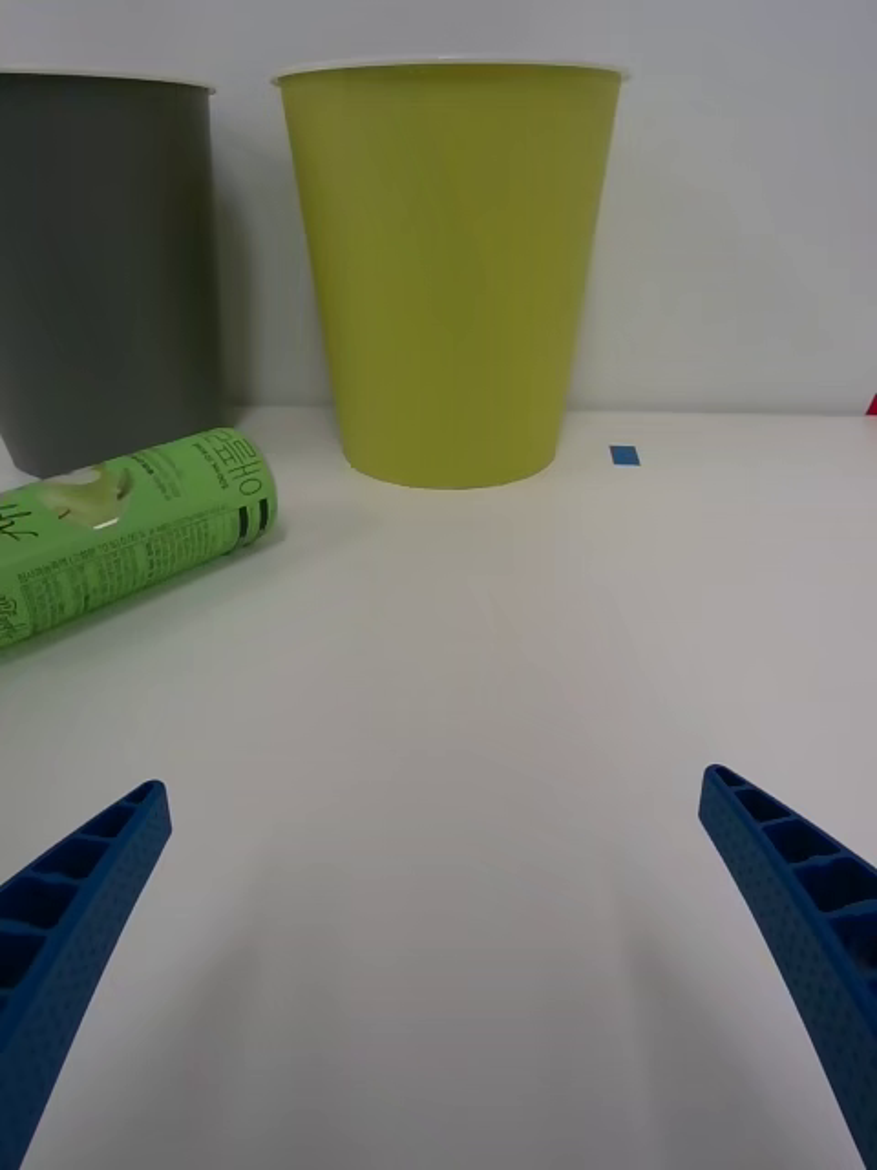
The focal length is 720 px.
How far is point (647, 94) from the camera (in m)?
0.490
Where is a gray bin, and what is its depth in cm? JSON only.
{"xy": [110, 275], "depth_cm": 42.3}
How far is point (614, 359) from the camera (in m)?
0.594
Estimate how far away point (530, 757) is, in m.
0.265
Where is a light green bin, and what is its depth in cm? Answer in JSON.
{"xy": [448, 275], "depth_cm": 39.4}
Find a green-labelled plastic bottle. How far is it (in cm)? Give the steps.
Position in the image: (126, 531)
Edge pixels: (96, 469), (148, 590)
Span in the image = sqrt((148 - 96)^2 + (590 - 469)^2) = 132 px
Real span: about 6.2 cm
Distance from the camera = focal length * real span / span in the image = 720 * 6.2 / 132 = 33.8 cm
